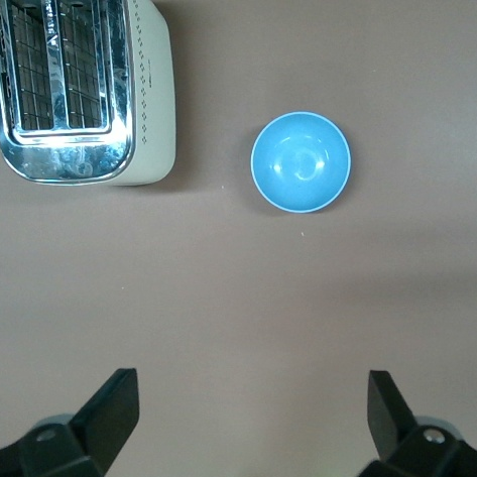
With respect to the fingers, the blue bowl at x=300, y=153 is located on the right.
Along where the gripper points, the separation between its tips and the toaster at x=80, y=71 is 300 mm.
To line the gripper up with the toaster at x=80, y=71, it should move 216 mm left and 237 mm up.
For the jaws to point directly at the blue bowl at x=300, y=153, the camera frame direction is up.
